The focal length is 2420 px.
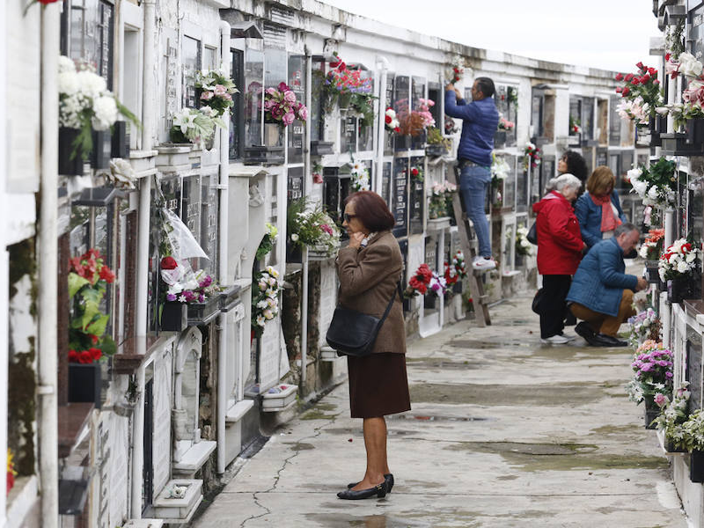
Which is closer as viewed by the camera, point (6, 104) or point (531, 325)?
point (6, 104)

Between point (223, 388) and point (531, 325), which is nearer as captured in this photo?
point (223, 388)

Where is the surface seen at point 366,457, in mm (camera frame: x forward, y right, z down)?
(15024, 90, 1201)

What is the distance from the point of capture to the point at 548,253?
2388 centimetres

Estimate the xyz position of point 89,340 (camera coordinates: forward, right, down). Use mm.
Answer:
(8642, -939, 272)

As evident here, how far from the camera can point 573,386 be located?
67.2 ft

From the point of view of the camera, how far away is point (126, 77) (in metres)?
11.0

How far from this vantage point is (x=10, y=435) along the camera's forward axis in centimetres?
735

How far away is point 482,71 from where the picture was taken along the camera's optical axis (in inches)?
1204

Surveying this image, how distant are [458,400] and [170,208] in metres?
7.21

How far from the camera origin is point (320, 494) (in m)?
13.9

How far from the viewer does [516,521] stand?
12807 millimetres

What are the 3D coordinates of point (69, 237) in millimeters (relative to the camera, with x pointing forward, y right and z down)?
(8678, -1015, -96)

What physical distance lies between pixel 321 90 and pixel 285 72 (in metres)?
2.59

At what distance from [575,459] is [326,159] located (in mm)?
5300

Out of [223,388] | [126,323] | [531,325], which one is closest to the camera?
[126,323]

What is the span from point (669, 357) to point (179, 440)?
314 centimetres

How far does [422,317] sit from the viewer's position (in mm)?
26350

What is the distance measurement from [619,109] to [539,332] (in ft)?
34.7

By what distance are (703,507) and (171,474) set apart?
10.7 feet

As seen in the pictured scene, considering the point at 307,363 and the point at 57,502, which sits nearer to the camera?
the point at 57,502

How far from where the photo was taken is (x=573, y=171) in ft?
88.2

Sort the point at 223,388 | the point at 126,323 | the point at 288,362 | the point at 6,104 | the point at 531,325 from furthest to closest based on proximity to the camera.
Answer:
1. the point at 531,325
2. the point at 288,362
3. the point at 223,388
4. the point at 126,323
5. the point at 6,104
